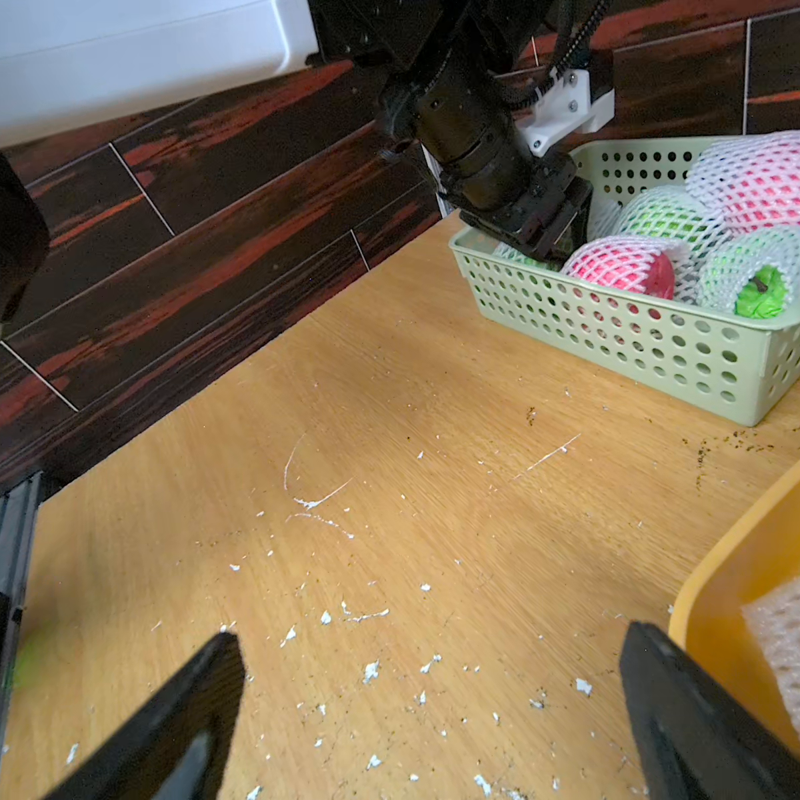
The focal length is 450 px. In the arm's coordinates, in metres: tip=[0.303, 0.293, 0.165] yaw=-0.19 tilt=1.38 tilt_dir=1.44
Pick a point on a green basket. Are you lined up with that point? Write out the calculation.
Green basket: at (721, 359)
Where the gripper would land if it went straight down: below the image
Offset right in the image ≈ 0.148 m
Offset up in the image ≈ 0.177 m
Image right, in the arm's axes = (cos(yaw), sin(yaw)) = (cos(-0.19), sin(-0.19)) = (0.982, -0.189)
Image up, in the arm's axes = (-sin(yaw), cos(yaw)) = (0.189, 0.982)
Move = offset right × image right + offset up × image up = 0.148 × (0.982, -0.189) + 0.177 × (0.189, 0.982) = (0.179, 0.146) m
New position = tip + move = (0.303, 0.293) + (0.179, 0.146) = (0.482, 0.439) m
Distance to move = √(0.179² + 0.146²) = 0.231 m
Lined up (within 0.02 m)? 0.231 ≥ 0.02, so no
